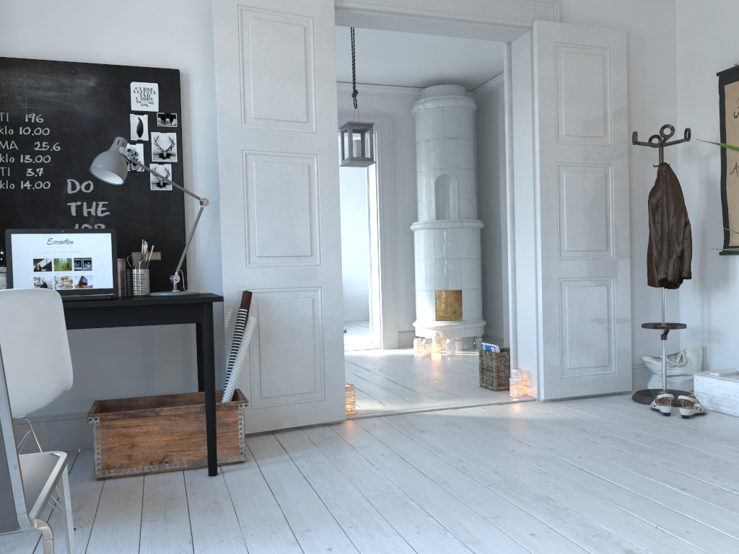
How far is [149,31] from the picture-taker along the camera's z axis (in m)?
3.28

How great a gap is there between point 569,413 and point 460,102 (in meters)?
3.86

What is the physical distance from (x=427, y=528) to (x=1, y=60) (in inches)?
112

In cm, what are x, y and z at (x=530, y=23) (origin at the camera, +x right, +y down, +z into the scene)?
(99, -163, 394)

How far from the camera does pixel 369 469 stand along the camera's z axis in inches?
108

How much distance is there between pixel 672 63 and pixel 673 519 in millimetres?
3348

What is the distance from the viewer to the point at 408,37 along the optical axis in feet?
17.7

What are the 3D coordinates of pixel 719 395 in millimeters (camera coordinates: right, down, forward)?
(1962, 599, 3583)

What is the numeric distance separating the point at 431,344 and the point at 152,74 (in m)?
3.83

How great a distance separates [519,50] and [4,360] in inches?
136

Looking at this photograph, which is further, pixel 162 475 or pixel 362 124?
pixel 362 124

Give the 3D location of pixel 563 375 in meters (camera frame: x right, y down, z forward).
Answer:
(1.22, 0.54, 4.01)

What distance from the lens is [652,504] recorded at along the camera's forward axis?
7.38 feet

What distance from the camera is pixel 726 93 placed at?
12.8ft

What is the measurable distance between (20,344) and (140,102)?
1.66 meters

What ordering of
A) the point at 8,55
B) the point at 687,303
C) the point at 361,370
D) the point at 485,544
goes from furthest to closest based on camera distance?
the point at 361,370 → the point at 687,303 → the point at 8,55 → the point at 485,544

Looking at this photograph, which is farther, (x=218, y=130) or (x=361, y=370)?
(x=361, y=370)

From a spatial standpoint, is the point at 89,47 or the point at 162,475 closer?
the point at 162,475

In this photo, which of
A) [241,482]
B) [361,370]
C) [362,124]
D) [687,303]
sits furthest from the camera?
[361,370]

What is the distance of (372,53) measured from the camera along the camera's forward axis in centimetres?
577

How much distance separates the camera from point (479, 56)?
234 inches

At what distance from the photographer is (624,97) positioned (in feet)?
13.5

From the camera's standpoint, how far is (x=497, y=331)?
22.8 feet
